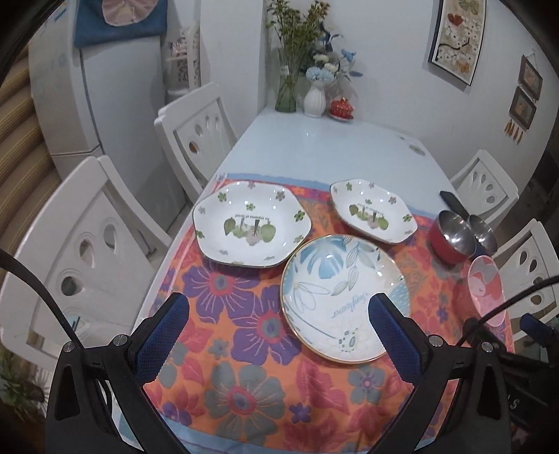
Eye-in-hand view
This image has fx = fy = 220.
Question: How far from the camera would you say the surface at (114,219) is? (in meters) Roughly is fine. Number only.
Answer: 0.31

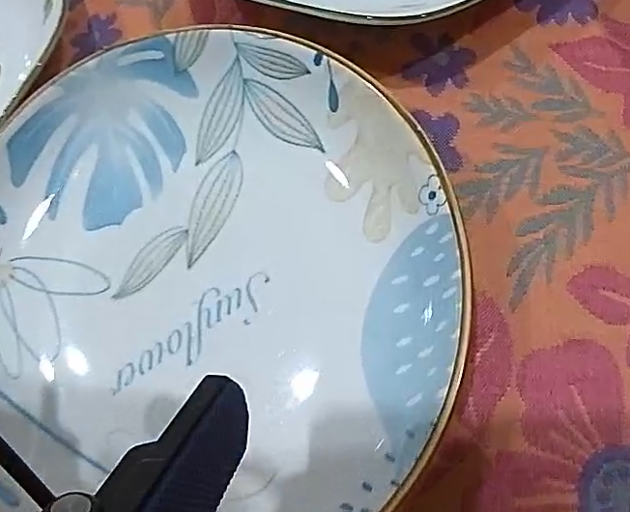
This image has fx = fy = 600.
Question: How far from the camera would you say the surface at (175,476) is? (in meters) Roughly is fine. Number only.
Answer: 0.09

